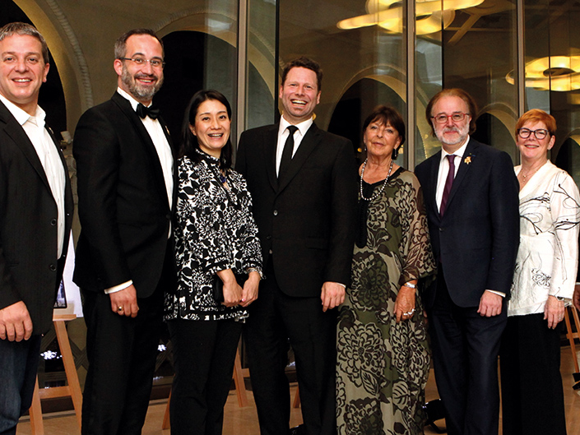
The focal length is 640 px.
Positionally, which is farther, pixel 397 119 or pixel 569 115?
pixel 569 115

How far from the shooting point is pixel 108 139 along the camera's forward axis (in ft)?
7.70

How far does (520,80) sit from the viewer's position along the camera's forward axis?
7.89 meters

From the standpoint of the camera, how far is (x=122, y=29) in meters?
4.65

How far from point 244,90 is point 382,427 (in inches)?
119

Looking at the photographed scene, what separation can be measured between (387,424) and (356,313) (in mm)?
515

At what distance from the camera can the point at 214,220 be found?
8.37 feet

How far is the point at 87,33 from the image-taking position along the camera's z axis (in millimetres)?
4509

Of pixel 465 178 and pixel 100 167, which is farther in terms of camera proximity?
pixel 465 178

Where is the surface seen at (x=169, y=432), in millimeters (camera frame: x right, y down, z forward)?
(-695, 1241, 3730)

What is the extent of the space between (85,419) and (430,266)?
5.21ft

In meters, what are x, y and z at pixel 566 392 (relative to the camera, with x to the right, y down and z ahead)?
(2.20, 1.39, 5.04)

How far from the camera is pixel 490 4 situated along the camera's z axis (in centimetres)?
741

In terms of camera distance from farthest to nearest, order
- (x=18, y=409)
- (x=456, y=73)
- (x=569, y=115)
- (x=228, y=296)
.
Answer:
(x=569, y=115)
(x=456, y=73)
(x=228, y=296)
(x=18, y=409)

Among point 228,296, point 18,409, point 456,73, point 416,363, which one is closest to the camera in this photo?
point 18,409

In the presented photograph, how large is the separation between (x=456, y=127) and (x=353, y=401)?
4.47ft

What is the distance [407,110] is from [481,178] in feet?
11.9

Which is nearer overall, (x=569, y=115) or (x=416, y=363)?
(x=416, y=363)

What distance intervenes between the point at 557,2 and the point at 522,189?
6.48 meters

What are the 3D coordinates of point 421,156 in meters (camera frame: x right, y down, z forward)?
(1.34, -0.62, 6.50)

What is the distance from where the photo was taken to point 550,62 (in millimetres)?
8284

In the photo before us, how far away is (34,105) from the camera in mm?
2243

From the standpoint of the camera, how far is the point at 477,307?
2.93 metres
